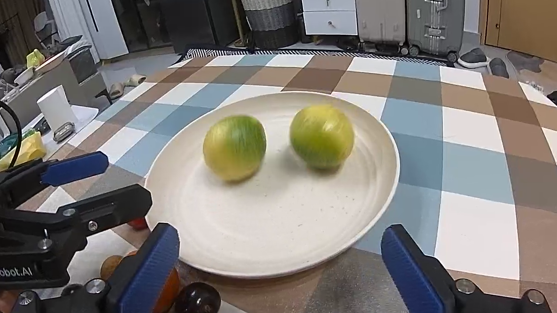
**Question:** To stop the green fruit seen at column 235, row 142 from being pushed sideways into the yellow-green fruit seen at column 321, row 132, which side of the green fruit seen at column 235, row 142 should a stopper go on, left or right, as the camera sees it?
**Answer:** Right.

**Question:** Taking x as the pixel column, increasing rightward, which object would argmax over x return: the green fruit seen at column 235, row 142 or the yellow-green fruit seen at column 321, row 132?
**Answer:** The yellow-green fruit.

